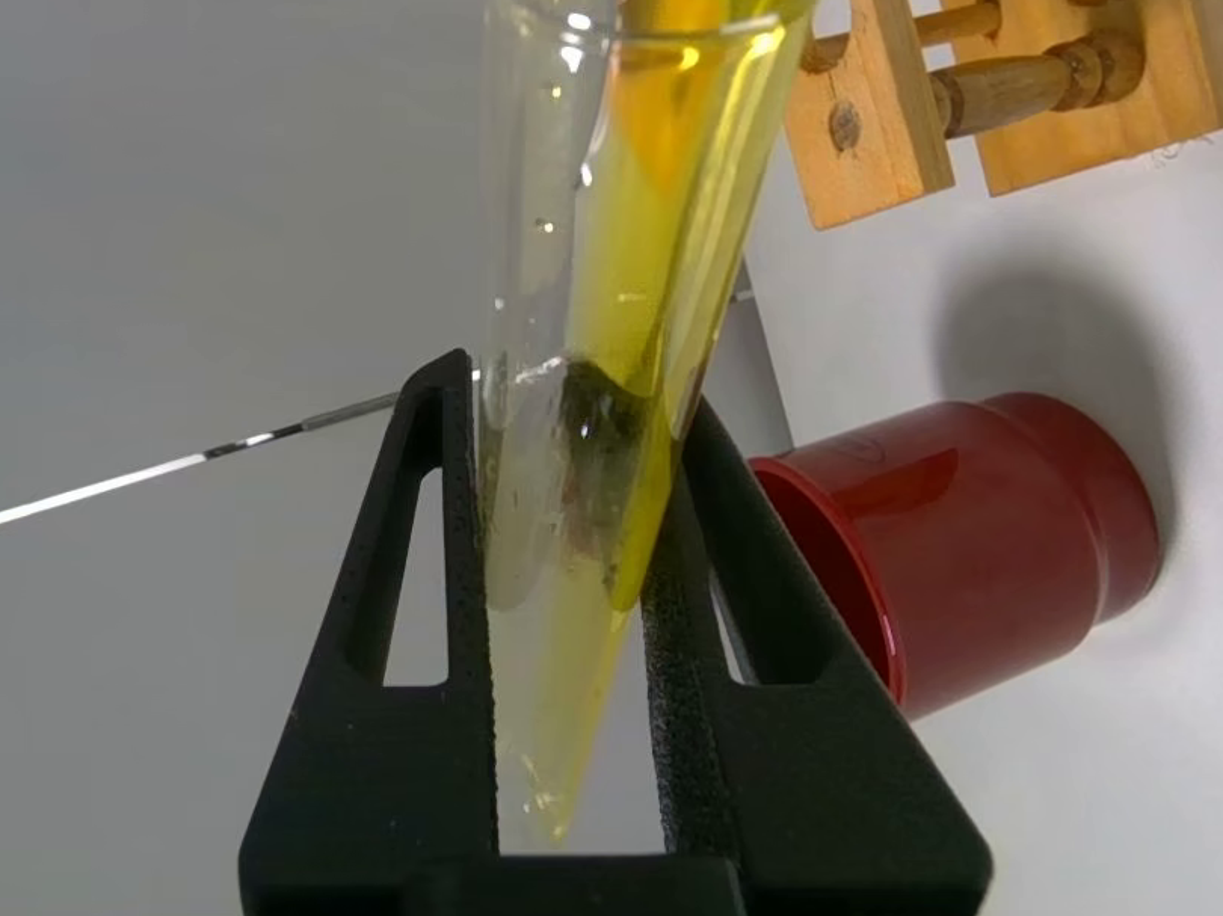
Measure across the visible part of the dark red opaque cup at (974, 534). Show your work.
Real size ≈ 7.3 cm
Opposite edges: (918, 409), (1033, 665)
Size in the image = √((1033 - 918)² + (665 - 409)²) = 281 px
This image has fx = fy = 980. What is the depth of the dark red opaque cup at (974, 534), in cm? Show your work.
Depth = focal length × real size / size in the image = 980 × 7.3 / 281 = 25.5 cm
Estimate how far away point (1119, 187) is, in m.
0.240
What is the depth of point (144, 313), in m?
0.369
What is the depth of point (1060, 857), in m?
0.340
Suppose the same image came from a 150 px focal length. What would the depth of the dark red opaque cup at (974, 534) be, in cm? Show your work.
Depth = focal length × real size / size in the image = 150 × 7.3 / 281 = 3.9 cm
